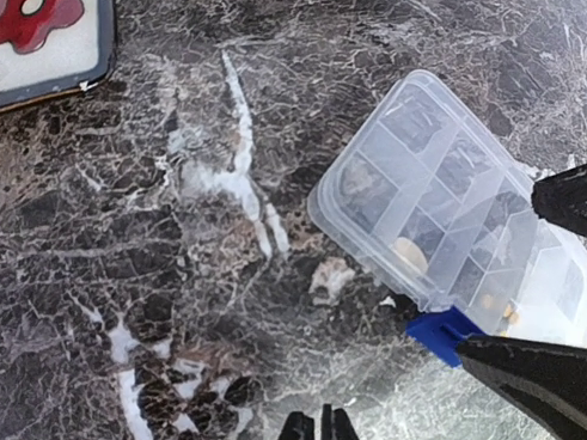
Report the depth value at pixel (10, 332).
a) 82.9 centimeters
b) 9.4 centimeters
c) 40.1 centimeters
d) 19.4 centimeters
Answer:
b
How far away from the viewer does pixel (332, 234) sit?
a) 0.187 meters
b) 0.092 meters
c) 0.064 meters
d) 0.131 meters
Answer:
d
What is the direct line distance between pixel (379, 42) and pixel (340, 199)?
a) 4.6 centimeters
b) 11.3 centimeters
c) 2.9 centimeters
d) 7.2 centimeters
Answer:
d
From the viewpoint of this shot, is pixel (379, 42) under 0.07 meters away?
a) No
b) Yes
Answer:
a
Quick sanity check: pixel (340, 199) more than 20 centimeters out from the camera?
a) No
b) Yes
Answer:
a
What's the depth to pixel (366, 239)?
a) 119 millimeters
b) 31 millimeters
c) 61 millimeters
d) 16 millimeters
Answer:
a
